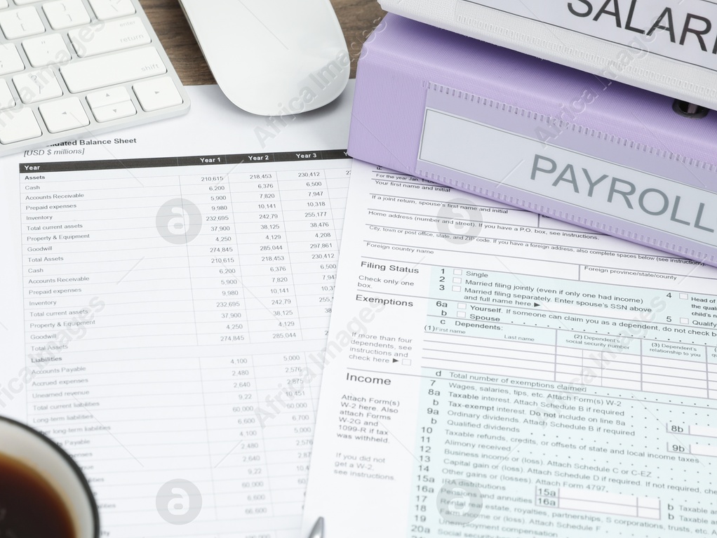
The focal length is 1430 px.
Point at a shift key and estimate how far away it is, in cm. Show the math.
Location: (112, 69)
Endpoints: (63, 79), (163, 61)
Size in the image = sqrt((163 - 63)^2 + (79 - 61)^2) = 102 px
Actual size ≈ 3.8 cm
Distance from the camera = focal length * actual size / size in the image = 1430 * 3.8 / 102 = 53.3 cm
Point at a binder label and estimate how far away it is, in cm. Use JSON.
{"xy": [621, 192], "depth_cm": 49.2}
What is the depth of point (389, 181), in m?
0.523
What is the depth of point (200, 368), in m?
0.476
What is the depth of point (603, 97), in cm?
48.1
